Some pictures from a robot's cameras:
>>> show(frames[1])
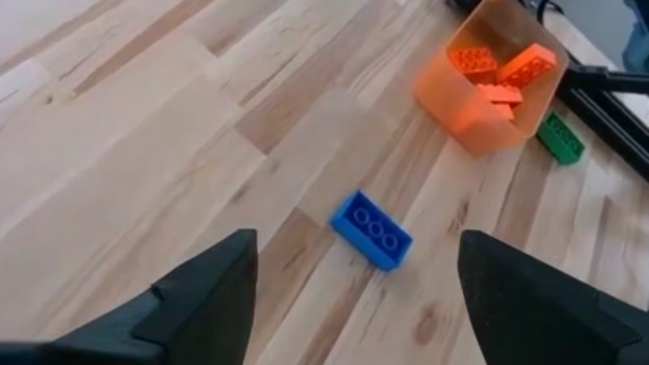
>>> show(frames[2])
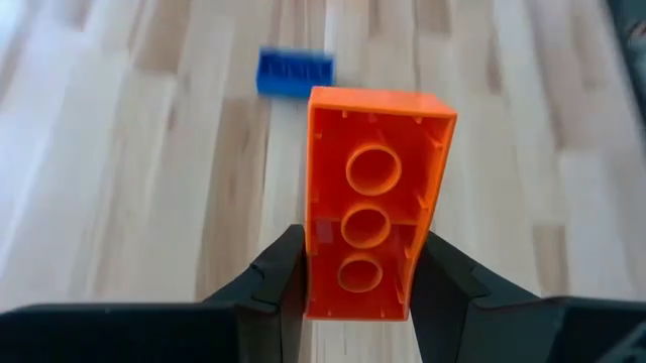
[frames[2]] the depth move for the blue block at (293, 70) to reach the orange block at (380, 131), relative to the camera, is closer
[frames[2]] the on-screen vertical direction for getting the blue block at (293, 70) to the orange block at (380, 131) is down
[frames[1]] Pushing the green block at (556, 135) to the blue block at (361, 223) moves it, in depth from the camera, closer
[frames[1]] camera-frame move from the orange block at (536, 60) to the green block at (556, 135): 0.038 meters right, 0.085 meters down and 0.029 meters forward
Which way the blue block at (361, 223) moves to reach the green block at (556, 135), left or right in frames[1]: right.
